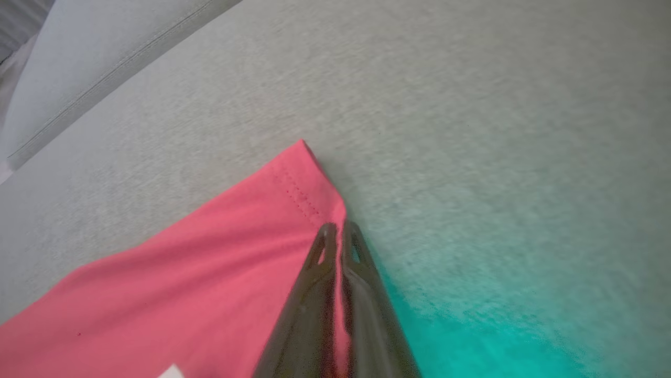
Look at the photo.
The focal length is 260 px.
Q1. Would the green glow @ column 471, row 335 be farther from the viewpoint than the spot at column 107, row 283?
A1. No

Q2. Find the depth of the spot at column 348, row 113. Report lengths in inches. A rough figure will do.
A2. Approximately 5 inches.

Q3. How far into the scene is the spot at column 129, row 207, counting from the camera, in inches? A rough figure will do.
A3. About 5 inches from the camera.

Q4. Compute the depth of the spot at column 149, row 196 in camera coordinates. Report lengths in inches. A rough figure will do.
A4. It's about 5 inches away.

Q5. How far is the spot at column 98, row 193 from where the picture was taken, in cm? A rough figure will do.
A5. The camera is 15 centimetres from the spot at column 98, row 193.

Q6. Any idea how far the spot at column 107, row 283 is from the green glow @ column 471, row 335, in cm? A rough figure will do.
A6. ~16 centimetres

